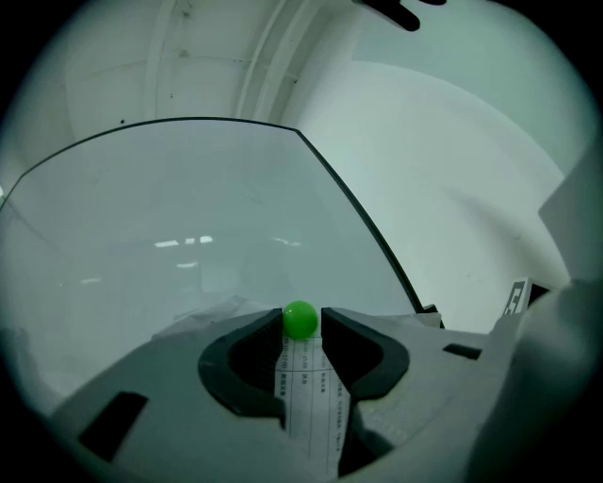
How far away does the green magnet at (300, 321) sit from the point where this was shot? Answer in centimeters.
10.5cm

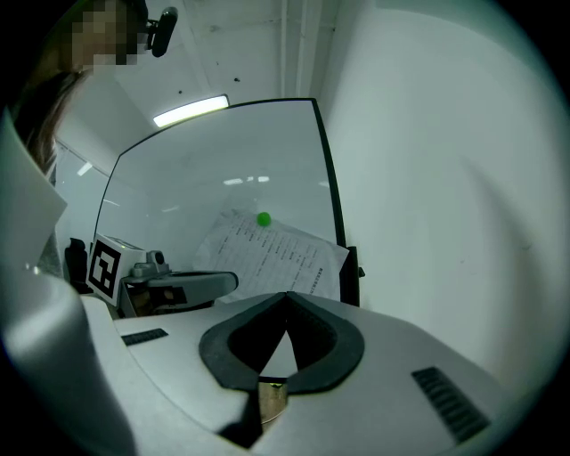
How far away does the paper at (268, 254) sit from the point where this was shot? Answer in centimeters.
28.3cm

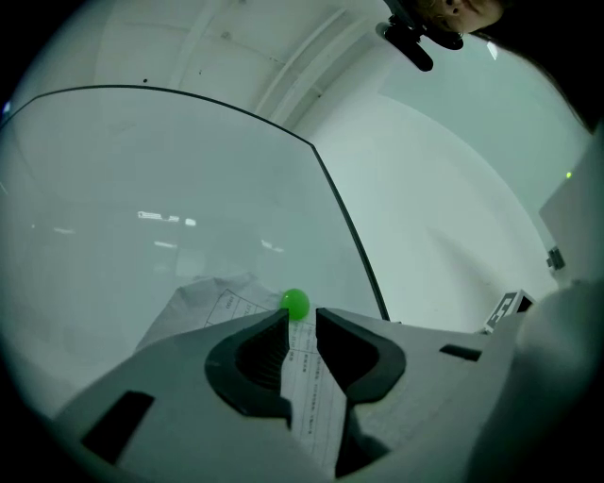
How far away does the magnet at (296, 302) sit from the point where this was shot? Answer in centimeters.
12.6cm

